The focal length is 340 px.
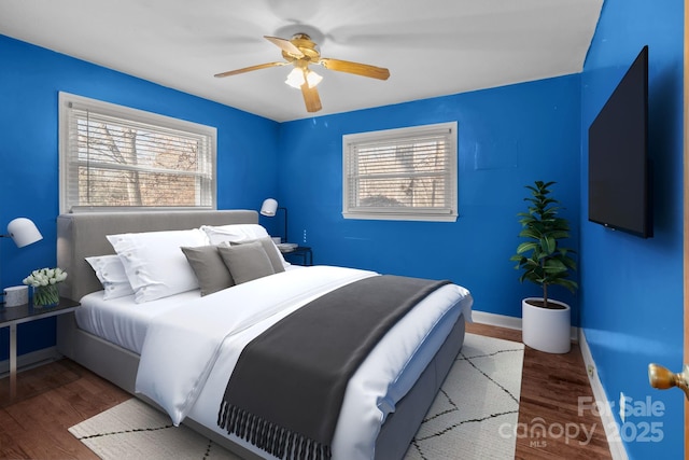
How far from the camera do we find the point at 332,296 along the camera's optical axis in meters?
2.26

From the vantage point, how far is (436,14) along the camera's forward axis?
216 centimetres

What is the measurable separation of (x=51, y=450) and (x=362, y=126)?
3853 millimetres

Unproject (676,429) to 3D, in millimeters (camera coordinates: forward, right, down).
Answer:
(1043, 1017, 610)

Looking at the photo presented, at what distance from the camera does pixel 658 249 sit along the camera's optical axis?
3.95ft

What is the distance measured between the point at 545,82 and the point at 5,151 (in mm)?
4442

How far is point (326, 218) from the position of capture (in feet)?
14.9

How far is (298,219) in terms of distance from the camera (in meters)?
4.77

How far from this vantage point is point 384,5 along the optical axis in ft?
6.79

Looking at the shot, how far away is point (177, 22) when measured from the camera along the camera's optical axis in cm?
226

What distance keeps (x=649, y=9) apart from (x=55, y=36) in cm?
346

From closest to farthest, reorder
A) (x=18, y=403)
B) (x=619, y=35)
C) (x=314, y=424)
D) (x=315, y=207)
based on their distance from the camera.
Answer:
(x=314, y=424) → (x=619, y=35) → (x=18, y=403) → (x=315, y=207)

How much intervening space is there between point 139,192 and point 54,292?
120cm

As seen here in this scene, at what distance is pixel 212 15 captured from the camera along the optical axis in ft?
7.16

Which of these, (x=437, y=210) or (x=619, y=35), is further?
(x=437, y=210)

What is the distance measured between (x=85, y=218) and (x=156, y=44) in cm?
143

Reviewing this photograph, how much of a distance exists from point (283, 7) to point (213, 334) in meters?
1.94

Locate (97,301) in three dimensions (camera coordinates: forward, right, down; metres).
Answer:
(2.44, -1.77, 0.51)

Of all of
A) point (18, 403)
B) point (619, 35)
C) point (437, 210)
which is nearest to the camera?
point (619, 35)

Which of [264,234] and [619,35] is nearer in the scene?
[619,35]

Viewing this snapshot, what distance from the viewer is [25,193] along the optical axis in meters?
2.54

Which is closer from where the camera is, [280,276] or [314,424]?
[314,424]

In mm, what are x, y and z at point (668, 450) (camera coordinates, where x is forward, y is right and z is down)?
(1090, 1036, 706)
